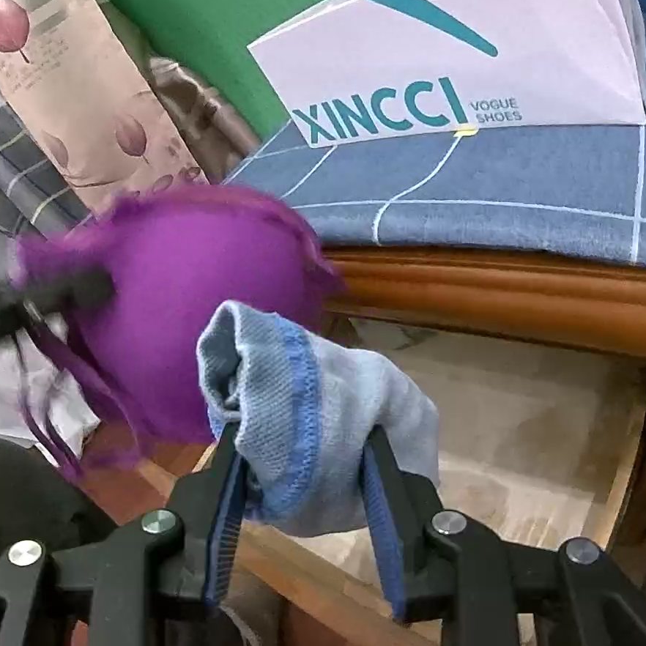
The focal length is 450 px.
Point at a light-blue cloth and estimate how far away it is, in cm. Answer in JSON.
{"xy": [307, 399], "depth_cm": 10.2}
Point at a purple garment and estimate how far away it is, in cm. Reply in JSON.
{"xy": [182, 250], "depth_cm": 18.7}
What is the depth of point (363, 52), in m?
0.27
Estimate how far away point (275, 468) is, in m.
0.10
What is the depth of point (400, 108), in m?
0.30
